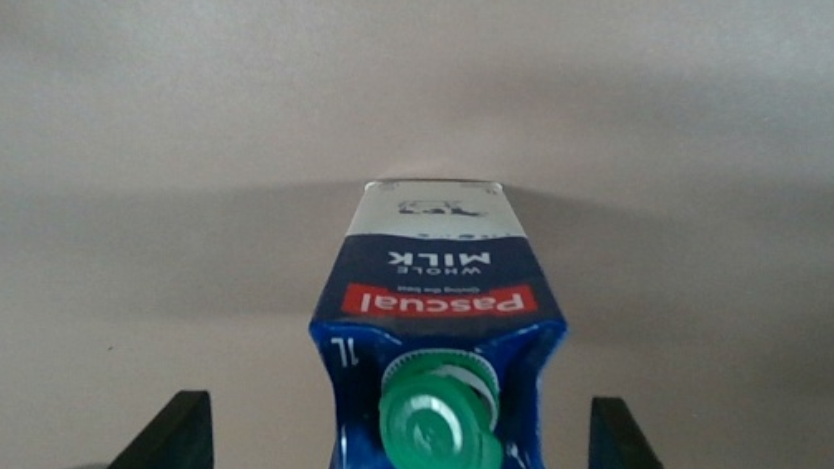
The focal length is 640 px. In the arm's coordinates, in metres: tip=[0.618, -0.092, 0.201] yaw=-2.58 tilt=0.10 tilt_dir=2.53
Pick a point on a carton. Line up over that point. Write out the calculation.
Carton: pixel (435, 433)
Spot straight below the gripper: (402, 432)
Gap right in the picture ≈ 0.008 m
Gap up in the picture ≈ 0.005 m
Picture right, in the arm's axes = (cos(yaw), sin(yaw)) = (cos(-2.58), sin(-2.58)) = (-0.846, -0.533)
Picture up, in the arm's axes = (-sin(yaw), cos(yaw)) = (0.533, -0.846)
Move = gap right · picture right + gap up · picture up = 0.008 · (-0.846, -0.533) + 0.005 · (0.533, -0.846) = (-0.004, -0.008) m
New position = tip + move = (0.618, -0.092) + (-0.004, -0.008) = (0.614, -0.100) m
Distance to move = √((-0.004)² + (-0.008)²) = 0.009 m
Already lined up (within 0.02 m)? 0.009 < 0.02, so yes
